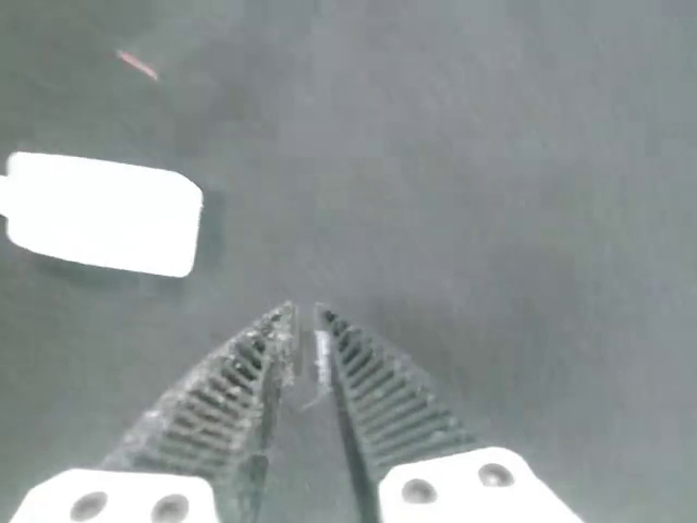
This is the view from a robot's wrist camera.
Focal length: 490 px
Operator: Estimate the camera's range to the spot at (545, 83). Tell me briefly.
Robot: Roughly 19.9cm from the viewpoint.
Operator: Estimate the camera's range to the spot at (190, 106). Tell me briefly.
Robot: Roughly 17.0cm from the viewpoint.
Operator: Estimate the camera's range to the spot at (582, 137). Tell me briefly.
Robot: Roughly 20.6cm from the viewpoint.
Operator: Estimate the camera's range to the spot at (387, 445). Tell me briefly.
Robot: Roughly 8.5cm from the viewpoint.
